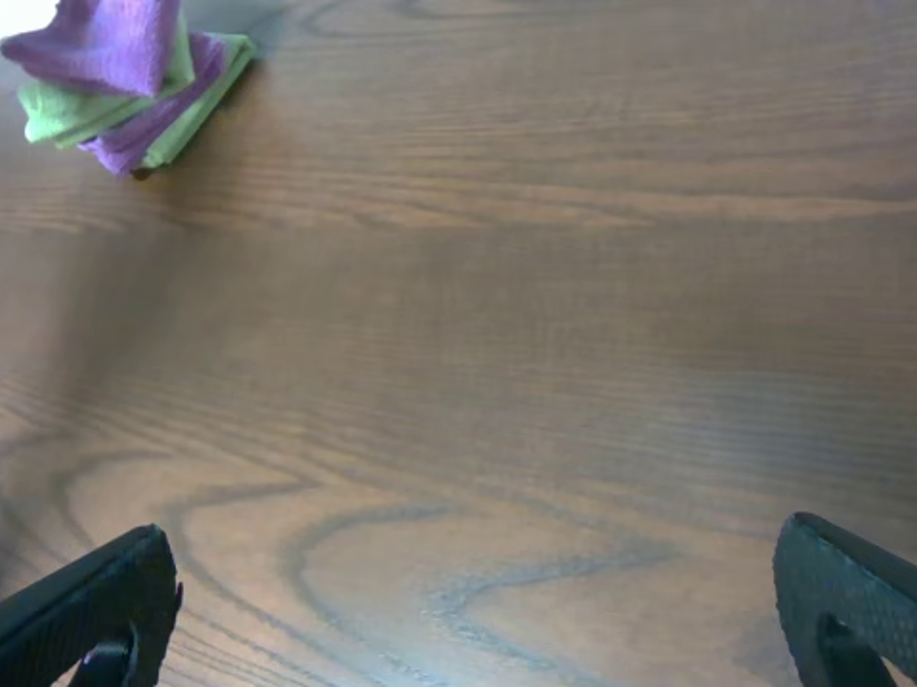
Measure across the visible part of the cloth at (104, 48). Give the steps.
Real size ≈ 14.6 cm
Edges: (0, 48), (169, 48)
Size in pixels = 169 − 0 = 169 px
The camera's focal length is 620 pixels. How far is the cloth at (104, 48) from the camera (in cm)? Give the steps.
Depth = focal length × real size / size in pixels = 620 × 14.6 / 169 = 53.6 cm
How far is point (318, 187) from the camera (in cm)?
47.7
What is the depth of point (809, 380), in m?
0.286
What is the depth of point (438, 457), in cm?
33.5
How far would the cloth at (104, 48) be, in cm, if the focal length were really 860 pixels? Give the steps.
Depth = focal length × real size / size in pixels = 860 × 14.6 / 169 = 74.3 cm
